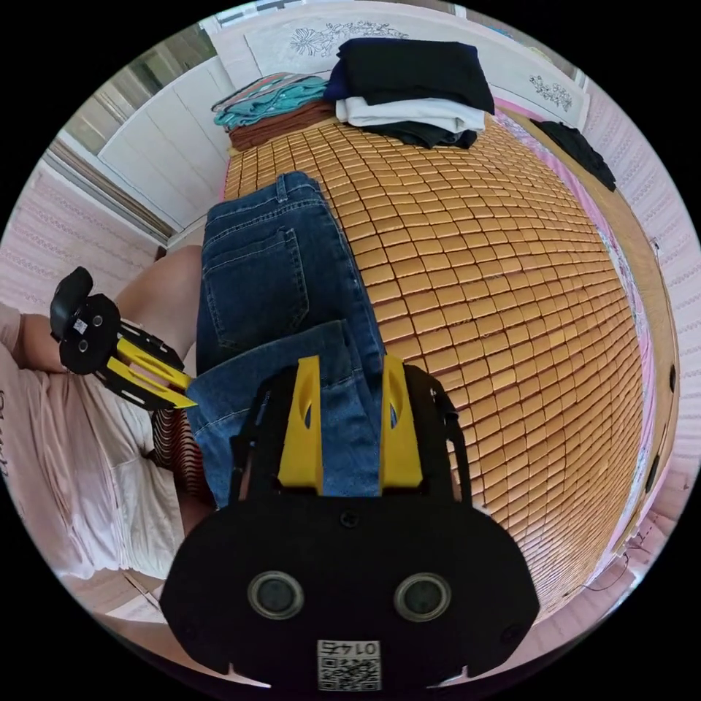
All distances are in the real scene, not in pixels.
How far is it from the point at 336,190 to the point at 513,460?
477 mm

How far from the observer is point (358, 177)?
265 millimetres

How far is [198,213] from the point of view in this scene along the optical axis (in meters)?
0.944

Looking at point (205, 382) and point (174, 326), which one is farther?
point (174, 326)

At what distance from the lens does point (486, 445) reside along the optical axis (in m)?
0.207

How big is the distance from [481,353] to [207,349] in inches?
13.64

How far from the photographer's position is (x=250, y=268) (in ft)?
0.721

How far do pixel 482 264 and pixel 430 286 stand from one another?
93 mm

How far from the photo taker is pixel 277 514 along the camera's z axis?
0.043m

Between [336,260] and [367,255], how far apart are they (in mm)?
52

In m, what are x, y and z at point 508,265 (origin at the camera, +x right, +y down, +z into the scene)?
(0.229, -0.131, 0.228)

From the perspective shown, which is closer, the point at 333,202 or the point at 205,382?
the point at 205,382

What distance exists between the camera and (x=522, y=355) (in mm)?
215

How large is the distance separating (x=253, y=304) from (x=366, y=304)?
0.133 metres

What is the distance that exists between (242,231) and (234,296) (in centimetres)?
9.3

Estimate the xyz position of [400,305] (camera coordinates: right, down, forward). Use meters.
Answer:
(0.058, -0.059, 0.234)

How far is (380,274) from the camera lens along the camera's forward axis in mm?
240

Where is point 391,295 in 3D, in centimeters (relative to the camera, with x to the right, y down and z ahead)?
(4.8, -7.2, 23.6)

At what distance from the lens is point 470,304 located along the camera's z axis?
0.750 ft

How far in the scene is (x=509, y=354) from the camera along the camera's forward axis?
217 mm
